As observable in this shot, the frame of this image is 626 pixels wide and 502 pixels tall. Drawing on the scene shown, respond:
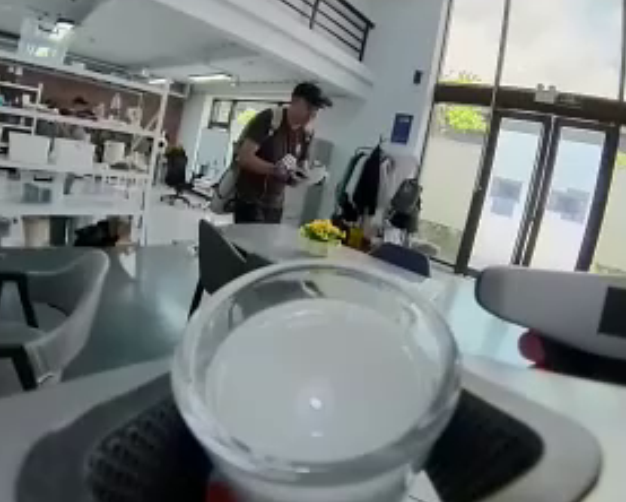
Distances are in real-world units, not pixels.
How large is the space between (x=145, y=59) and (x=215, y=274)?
5.486 metres

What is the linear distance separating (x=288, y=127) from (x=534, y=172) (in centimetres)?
362.4

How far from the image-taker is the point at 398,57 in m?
4.577

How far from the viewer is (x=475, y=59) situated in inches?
161.72

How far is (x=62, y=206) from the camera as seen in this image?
2635 mm

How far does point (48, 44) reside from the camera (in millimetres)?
1978

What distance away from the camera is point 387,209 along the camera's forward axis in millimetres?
4534

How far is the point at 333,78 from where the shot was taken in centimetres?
428.3

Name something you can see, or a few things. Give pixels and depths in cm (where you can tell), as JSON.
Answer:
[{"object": "cup", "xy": [315, 399]}, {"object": "person", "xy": [267, 159], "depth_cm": 199.5}]

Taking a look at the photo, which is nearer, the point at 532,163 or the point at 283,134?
the point at 283,134

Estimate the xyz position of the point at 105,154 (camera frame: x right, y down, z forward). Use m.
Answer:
(-2.061, -0.884, 2.960)

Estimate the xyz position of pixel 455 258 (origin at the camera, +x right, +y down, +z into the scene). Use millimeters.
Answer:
(2029, 154, 4729)

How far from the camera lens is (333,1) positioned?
406.6 cm

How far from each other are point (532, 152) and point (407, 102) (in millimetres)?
1899

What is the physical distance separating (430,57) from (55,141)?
15.717 ft

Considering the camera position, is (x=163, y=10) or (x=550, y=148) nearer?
(x=163, y=10)

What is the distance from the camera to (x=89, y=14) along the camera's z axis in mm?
3060
